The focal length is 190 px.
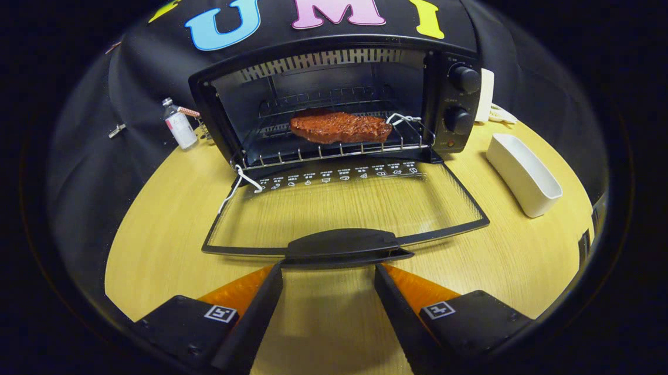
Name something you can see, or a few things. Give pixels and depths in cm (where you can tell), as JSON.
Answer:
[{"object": "door handle", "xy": [346, 244], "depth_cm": 14.7}, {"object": "white dish", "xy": [523, 173]}, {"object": "toaster oven", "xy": [348, 102]}, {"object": "wire rack", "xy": [331, 150]}]

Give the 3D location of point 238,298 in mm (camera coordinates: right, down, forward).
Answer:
(-54, 74, 83)

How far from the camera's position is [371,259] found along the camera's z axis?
0.149 meters

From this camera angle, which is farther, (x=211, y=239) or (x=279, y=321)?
(x=211, y=239)

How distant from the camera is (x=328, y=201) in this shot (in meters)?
0.220

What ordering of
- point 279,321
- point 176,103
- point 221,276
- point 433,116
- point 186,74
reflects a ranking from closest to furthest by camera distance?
point 279,321 < point 221,276 < point 433,116 < point 186,74 < point 176,103

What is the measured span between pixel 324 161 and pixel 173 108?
0.453 meters

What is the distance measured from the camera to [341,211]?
207 mm

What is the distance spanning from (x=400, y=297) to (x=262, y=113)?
36.1 centimetres

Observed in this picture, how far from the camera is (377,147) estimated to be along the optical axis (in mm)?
238

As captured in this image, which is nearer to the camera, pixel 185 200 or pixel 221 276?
pixel 221 276

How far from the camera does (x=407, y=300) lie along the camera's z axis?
83 mm

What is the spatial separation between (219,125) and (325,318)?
26.3cm

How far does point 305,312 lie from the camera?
0.126 meters

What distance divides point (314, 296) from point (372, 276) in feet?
0.176

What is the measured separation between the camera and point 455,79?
14.9 cm

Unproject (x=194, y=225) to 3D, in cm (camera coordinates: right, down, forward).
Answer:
(-19.3, 6.0, 21.1)

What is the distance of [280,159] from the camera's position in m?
0.246
